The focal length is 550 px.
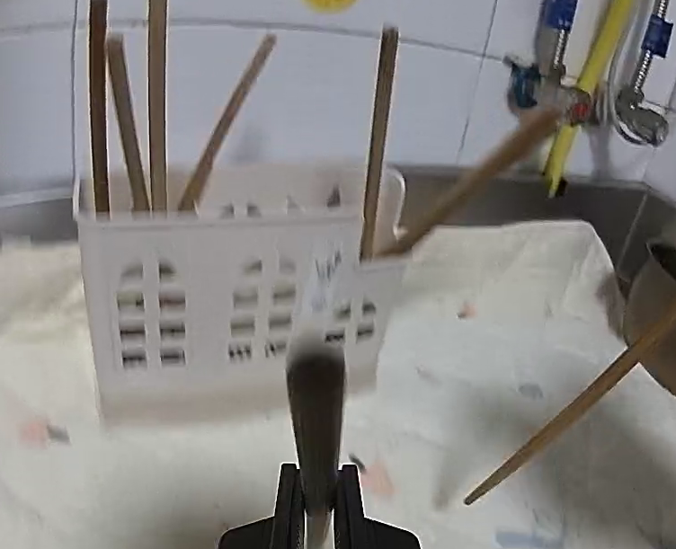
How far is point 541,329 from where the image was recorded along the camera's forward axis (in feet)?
1.635

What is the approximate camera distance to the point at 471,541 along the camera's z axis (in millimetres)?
283

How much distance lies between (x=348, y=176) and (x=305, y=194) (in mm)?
31

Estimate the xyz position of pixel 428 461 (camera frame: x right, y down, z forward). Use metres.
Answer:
(0.058, 0.117, 0.334)

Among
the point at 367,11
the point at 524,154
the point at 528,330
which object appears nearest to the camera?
the point at 524,154

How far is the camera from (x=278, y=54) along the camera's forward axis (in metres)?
0.379

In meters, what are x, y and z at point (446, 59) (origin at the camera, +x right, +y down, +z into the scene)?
(0.091, -0.184, 0.440)

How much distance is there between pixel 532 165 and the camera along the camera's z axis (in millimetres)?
546

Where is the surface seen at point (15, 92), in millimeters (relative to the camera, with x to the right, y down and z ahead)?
(-208, -126, 306)

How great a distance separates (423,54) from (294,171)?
0.585 feet

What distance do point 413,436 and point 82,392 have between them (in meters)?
0.221

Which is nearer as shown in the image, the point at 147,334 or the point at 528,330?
the point at 147,334

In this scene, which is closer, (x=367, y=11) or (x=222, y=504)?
(x=222, y=504)

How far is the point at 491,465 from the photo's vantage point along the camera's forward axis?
0.338 meters

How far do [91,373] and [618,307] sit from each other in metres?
0.535

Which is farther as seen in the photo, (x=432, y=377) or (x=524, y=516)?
(x=432, y=377)

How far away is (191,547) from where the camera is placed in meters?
0.252

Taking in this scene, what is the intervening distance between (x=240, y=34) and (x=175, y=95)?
6.2 cm

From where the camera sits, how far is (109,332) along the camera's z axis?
280 millimetres

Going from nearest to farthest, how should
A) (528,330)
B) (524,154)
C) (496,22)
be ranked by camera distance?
(524,154) < (496,22) < (528,330)

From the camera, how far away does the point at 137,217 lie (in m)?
0.249

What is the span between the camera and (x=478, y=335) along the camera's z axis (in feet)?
1.538

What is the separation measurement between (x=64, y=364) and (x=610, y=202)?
59.1cm
